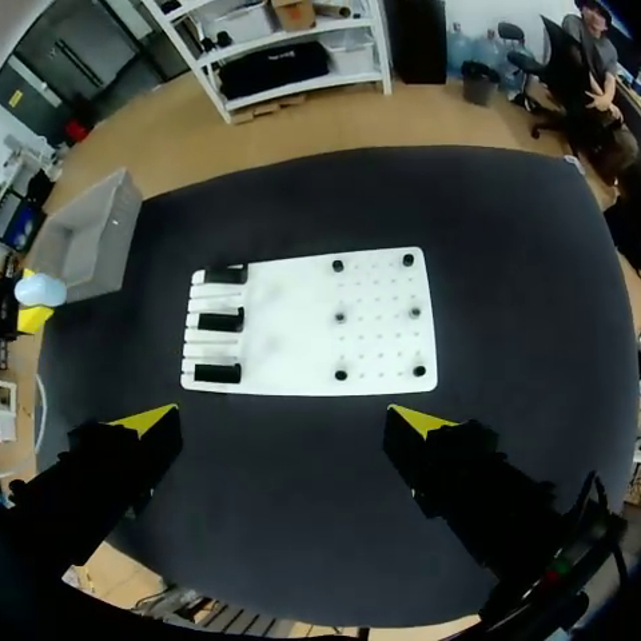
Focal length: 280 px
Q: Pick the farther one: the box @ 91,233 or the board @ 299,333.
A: The box.
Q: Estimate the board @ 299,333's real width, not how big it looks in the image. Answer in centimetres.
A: 15.8 centimetres.
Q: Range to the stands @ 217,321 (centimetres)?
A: 31.8 centimetres.
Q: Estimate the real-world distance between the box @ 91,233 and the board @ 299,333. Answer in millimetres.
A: 566 millimetres.
